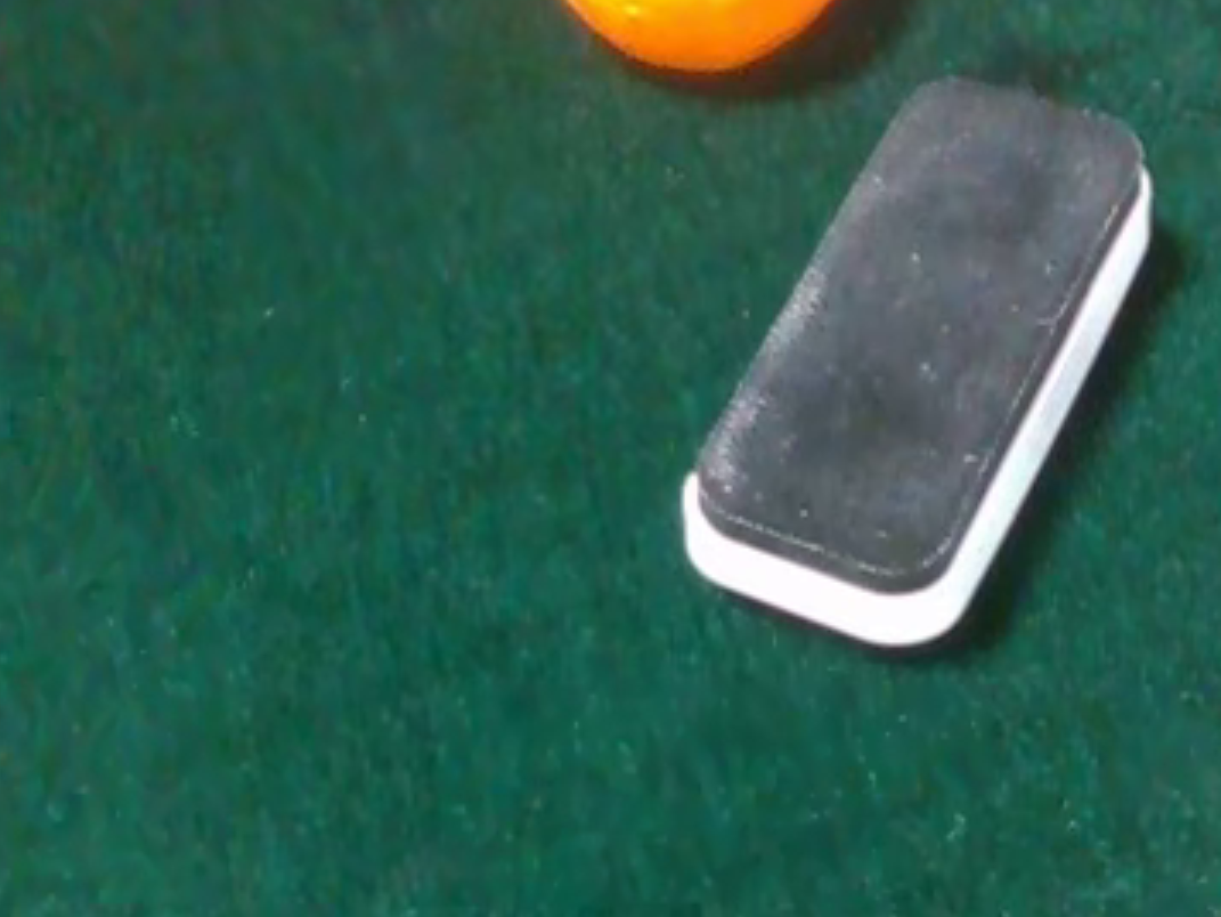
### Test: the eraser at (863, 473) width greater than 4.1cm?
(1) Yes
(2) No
1

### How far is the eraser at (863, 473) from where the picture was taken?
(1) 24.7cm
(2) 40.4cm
2

